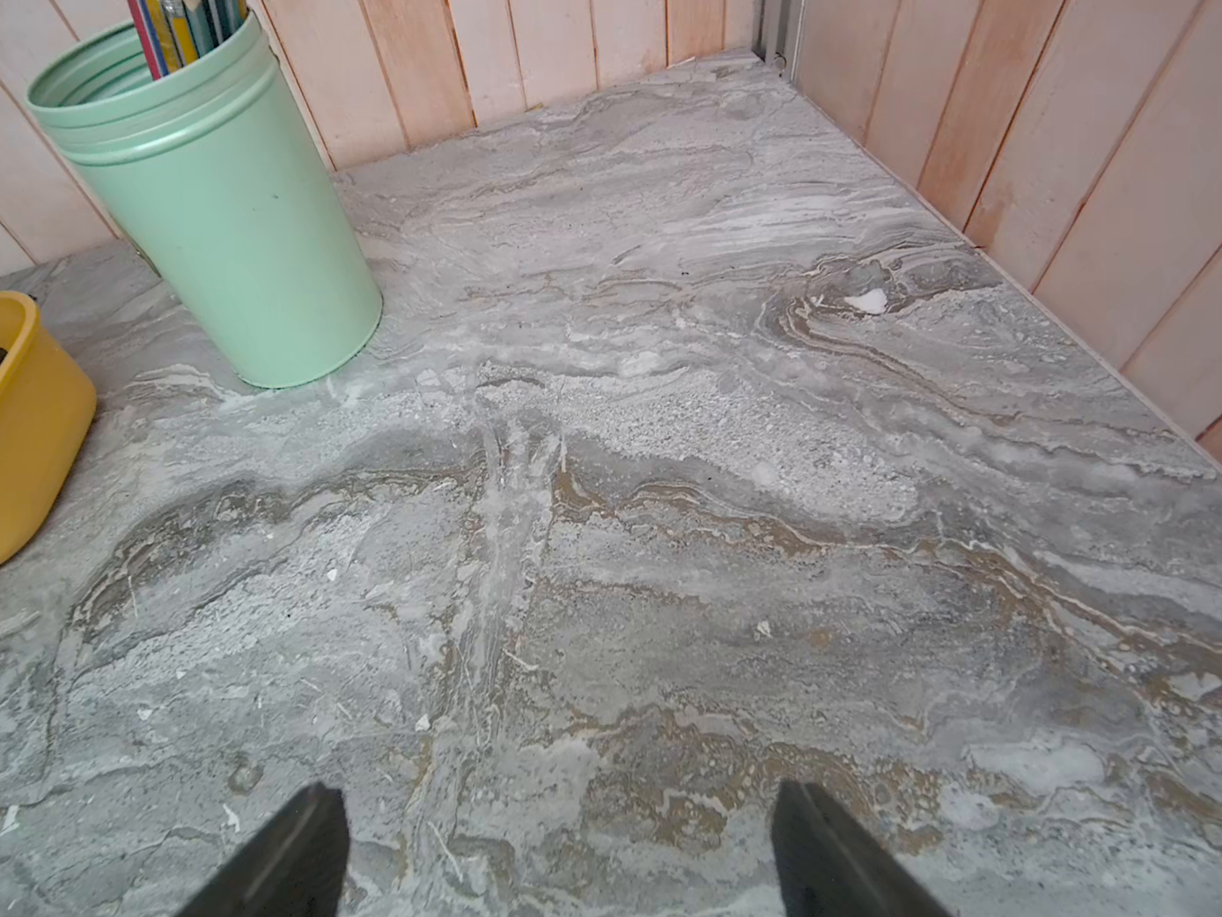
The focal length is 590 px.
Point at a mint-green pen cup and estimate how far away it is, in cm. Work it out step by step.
Pixel: (190, 148)
Edge pixels: (132, 241), (318, 155)
Apparent span = sqrt((318 - 132)^2 + (241 - 155)^2) = 205 px
Physical span: about 10.2 cm
Depth = focal length * physical span / apparent span = 590 * 10.2 / 205 = 29.4 cm
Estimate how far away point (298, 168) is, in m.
0.313
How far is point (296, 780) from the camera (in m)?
0.241
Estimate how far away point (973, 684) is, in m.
0.221
